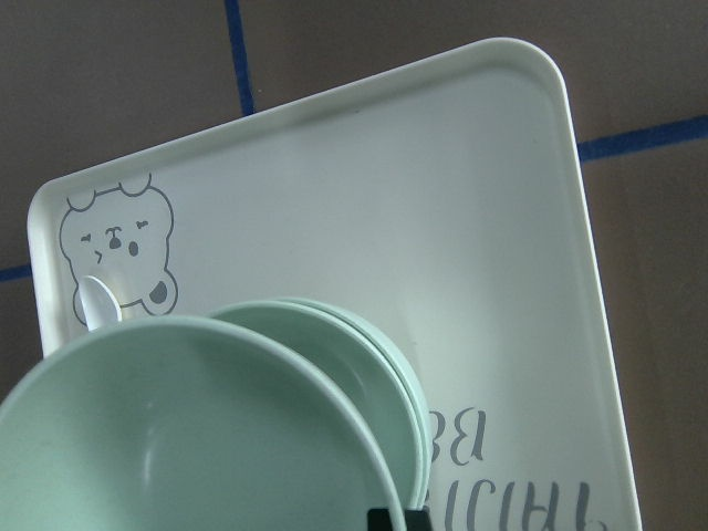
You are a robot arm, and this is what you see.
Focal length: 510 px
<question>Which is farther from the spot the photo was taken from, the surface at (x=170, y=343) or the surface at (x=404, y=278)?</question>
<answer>The surface at (x=404, y=278)</answer>
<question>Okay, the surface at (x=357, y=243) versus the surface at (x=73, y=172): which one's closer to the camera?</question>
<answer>The surface at (x=357, y=243)</answer>
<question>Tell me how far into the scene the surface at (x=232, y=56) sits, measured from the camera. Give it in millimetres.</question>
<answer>320 mm</answer>
